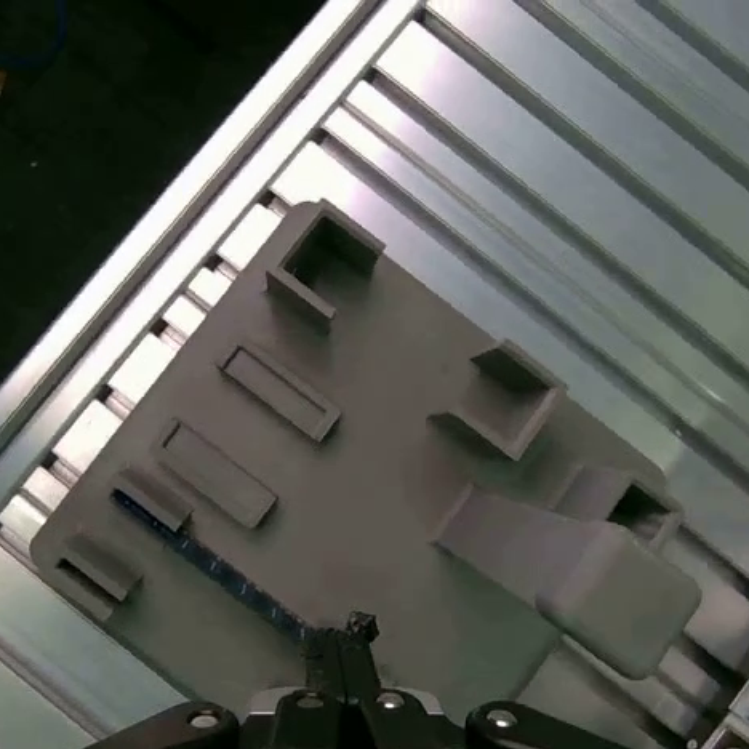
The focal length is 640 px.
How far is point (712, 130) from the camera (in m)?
0.308
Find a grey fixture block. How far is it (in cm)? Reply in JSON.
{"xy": [359, 488], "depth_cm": 28.7}
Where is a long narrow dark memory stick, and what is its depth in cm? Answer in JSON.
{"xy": [189, 548], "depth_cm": 26.8}
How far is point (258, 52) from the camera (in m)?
1.132
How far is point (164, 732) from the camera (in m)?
0.107
